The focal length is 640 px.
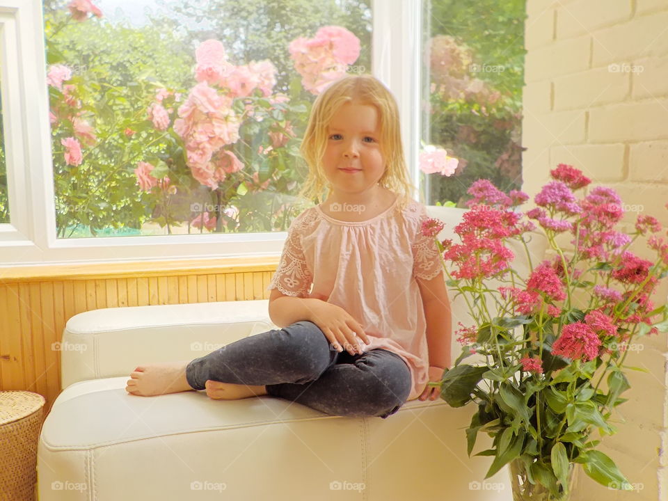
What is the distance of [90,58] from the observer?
6.92 ft

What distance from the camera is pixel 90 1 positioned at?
2094 millimetres

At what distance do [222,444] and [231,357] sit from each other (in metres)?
0.18

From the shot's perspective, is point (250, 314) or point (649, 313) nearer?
point (649, 313)

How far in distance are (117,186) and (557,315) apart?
1.61m

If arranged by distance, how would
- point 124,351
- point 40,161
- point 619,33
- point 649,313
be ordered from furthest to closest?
point 40,161, point 124,351, point 619,33, point 649,313

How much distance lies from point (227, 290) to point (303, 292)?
681mm

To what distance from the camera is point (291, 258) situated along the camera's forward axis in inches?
59.4

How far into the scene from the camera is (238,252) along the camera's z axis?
2271 millimetres

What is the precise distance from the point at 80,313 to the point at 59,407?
663mm

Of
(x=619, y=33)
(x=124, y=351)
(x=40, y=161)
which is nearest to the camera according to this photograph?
(x=619, y=33)

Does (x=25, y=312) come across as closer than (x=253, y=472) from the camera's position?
No

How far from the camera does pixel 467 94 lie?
7.60 ft

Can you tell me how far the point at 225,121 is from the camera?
227 cm

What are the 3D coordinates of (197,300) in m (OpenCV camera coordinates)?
(-0.45, 0.17, 2.10)

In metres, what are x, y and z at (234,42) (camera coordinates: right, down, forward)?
(-0.35, -0.75, 2.29)

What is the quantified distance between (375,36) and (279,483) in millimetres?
1817

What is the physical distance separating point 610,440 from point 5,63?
2.01m

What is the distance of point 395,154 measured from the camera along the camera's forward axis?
1.48 metres

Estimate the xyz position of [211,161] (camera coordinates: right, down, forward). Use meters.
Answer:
(-0.43, -0.32, 2.26)

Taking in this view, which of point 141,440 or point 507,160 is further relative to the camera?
point 507,160

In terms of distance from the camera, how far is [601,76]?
142cm

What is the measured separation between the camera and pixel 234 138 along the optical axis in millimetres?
2281
